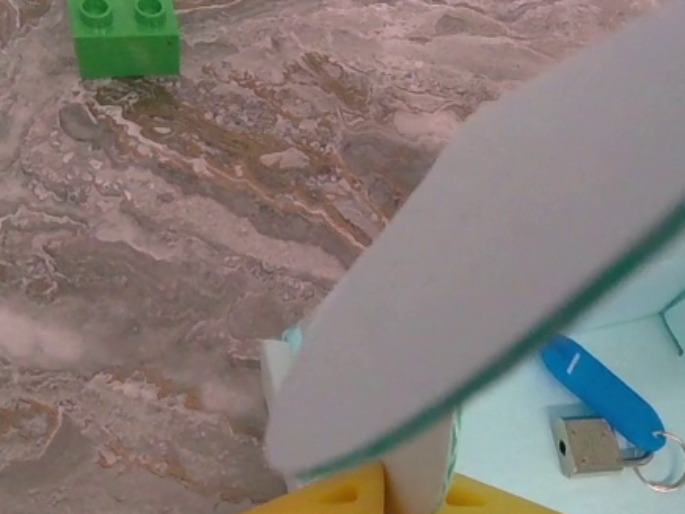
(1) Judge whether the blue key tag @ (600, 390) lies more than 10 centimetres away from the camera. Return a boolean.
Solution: True
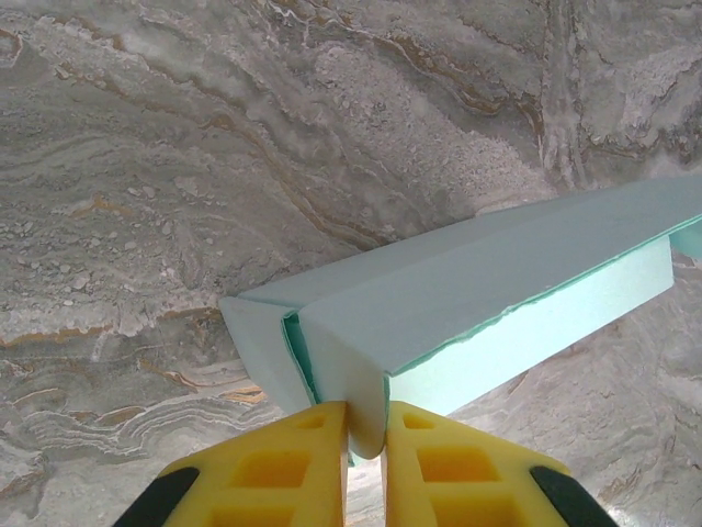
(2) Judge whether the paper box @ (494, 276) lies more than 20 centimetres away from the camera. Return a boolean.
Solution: False
